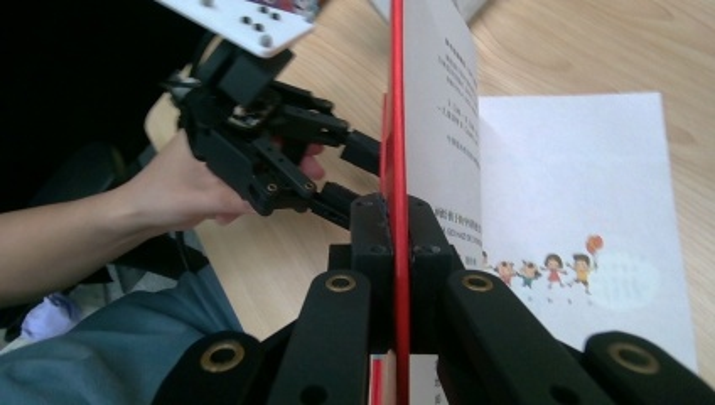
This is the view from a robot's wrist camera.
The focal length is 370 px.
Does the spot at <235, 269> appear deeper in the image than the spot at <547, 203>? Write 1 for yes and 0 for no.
1
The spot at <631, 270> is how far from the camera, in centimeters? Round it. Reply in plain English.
It's roughly 23 centimetres from the lens.
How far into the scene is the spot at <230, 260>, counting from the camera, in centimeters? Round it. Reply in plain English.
38 centimetres.
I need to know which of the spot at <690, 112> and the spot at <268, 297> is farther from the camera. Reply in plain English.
Probably the spot at <268, 297>.
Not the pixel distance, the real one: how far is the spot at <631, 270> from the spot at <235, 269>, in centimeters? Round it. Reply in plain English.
Estimated: 33 centimetres.
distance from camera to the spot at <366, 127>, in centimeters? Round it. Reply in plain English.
Estimated at 34 centimetres.
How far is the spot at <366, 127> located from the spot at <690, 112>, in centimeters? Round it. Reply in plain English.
Approximately 23 centimetres.
